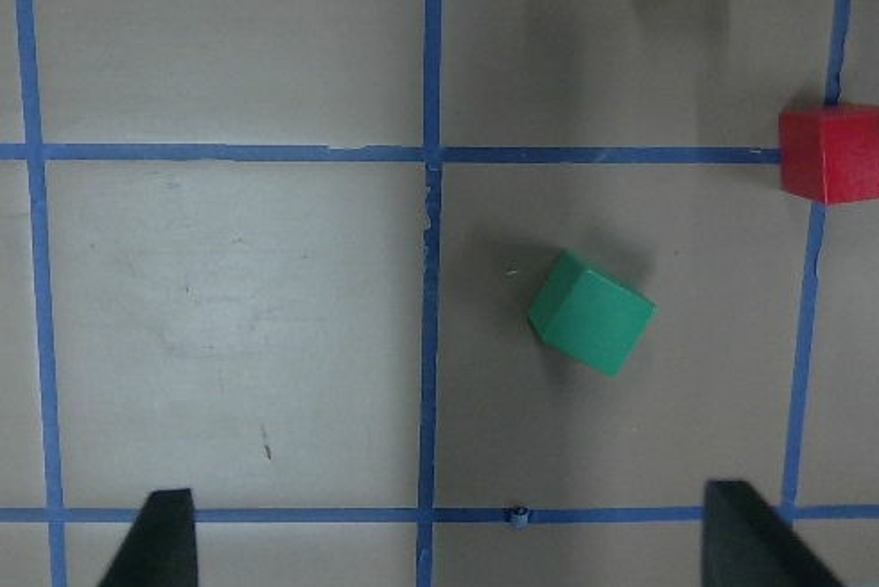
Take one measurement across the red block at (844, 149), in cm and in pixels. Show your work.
Real size ~ 5.3 cm
Edges: (842, 107), (847, 202)
Size in pixels = sqrt((847 - 842)**2 + (202 - 107)**2) = 95 px
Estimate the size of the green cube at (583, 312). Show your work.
Real size ~ 6.2 cm
Edges: (543, 289), (636, 343)
Size in pixels = sqrt((636 - 543)**2 + (343 - 289)**2) = 108 px
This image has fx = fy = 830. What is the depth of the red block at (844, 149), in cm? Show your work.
Distance = focal length * real size / size in pixels = 830 * 5.3 / 95 = 46.3 cm
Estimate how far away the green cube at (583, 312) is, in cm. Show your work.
Distance = focal length * real size / size in pixels = 830 * 6.2 / 108 = 47.6 cm
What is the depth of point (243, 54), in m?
0.49
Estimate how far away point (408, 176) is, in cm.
50.7
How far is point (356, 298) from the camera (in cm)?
52.0
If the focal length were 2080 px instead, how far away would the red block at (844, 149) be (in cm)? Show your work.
Distance = focal length * real size / size in pixels = 2080 * 5.3 / 95 = 116.0 cm
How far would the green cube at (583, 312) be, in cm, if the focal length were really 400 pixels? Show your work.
Distance = focal length * real size / size in pixels = 400 * 6.2 / 108 = 23.0 cm
